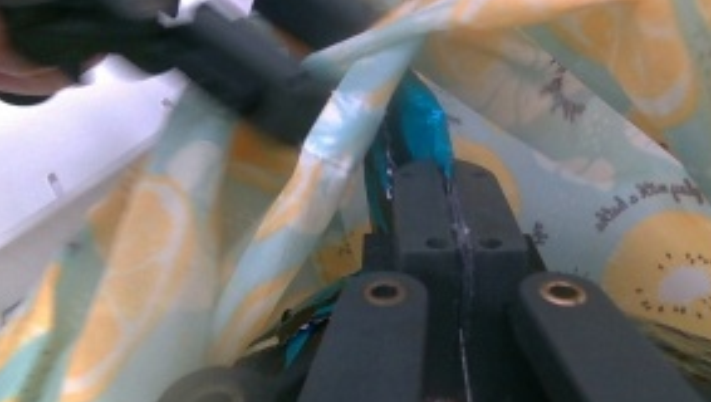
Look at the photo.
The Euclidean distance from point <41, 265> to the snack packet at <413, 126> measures 6.6 inches.
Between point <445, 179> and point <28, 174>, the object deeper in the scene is point <28, 174>.
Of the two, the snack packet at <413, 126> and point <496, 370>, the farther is the snack packet at <413, 126>.
